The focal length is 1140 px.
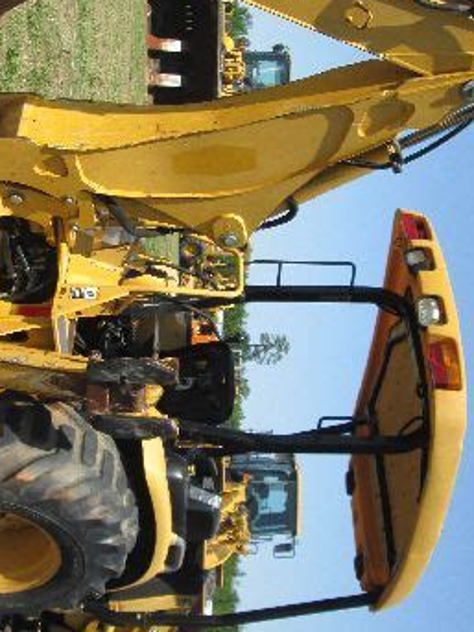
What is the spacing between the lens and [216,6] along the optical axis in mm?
17138

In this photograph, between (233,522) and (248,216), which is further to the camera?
(233,522)

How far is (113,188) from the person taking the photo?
5.33m

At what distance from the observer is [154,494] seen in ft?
20.1

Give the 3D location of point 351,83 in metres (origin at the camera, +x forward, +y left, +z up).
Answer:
(5.21, -0.52, 1.05)

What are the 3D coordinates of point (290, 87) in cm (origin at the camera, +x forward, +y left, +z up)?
(527, -25, 105)

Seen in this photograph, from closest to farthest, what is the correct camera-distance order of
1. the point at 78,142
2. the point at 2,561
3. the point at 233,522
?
the point at 78,142
the point at 2,561
the point at 233,522

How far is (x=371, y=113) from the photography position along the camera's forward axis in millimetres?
5080

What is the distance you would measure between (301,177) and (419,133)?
1.86 ft

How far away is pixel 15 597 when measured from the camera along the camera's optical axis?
6.22 m

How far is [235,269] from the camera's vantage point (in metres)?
5.81

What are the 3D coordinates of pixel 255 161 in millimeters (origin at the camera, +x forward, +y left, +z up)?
(5244, -84, 709)

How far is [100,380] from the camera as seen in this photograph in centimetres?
538

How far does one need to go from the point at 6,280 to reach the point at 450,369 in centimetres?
227

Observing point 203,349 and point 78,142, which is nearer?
point 78,142

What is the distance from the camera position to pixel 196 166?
5.26 meters

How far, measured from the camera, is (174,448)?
6458mm

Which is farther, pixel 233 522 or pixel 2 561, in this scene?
pixel 233 522

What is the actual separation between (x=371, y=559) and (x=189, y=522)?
1124mm

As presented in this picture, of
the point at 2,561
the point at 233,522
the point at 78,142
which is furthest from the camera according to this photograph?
the point at 233,522

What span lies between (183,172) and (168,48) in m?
12.7

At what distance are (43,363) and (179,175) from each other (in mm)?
1121

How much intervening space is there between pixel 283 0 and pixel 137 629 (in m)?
4.41
